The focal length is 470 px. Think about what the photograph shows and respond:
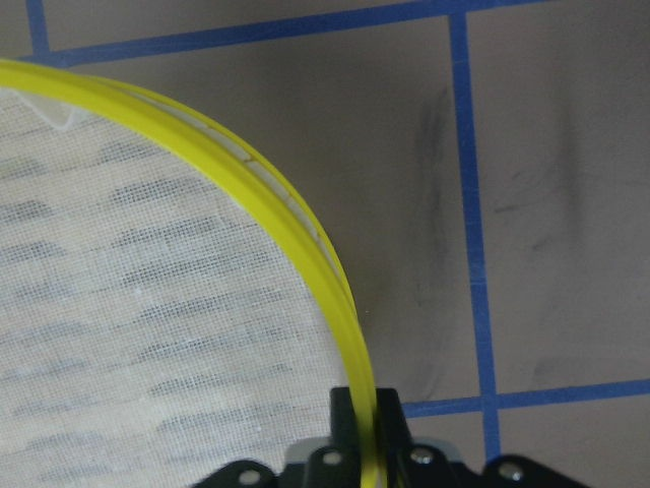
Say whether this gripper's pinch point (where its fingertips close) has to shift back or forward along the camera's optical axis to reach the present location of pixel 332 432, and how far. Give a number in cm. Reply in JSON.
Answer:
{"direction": "back", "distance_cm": 3.2}

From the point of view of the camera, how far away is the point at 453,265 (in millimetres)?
283

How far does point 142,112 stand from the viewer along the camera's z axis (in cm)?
11.3

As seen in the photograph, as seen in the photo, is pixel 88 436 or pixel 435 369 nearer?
pixel 88 436

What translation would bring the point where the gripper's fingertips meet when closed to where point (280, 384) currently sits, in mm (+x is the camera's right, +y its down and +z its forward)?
(-28, -10, 4)

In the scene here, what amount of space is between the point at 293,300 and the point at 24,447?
121 mm

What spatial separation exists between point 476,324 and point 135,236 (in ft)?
0.684

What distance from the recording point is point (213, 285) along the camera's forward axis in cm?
16.0

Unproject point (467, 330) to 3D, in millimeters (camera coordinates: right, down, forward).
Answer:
(84, 55, 288)

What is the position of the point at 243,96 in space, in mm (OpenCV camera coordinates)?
(-51, -84, 272)

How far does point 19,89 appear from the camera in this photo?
0.115 m

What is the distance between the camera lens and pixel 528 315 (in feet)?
0.936

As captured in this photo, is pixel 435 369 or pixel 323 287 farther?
pixel 435 369

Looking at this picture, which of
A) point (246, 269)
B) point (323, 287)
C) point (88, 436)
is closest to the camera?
point (323, 287)

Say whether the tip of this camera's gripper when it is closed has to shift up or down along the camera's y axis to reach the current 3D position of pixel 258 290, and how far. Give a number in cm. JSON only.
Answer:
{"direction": "up", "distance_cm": 4.4}

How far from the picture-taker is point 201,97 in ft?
0.896

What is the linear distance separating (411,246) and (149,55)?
0.621 feet

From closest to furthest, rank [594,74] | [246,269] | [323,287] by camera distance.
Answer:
[323,287] < [246,269] < [594,74]

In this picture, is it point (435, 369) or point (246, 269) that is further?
point (435, 369)

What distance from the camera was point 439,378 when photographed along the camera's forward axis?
0.959 feet

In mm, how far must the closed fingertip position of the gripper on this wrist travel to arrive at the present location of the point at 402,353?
136

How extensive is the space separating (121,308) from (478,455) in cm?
24.2

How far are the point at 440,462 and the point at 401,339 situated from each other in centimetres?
18.0

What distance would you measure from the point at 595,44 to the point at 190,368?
0.271 metres

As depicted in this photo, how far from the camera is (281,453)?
0.167 metres

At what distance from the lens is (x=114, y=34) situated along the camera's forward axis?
0.885 ft

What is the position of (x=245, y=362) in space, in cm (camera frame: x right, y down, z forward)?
(-3.0, 4.3, 16.5)
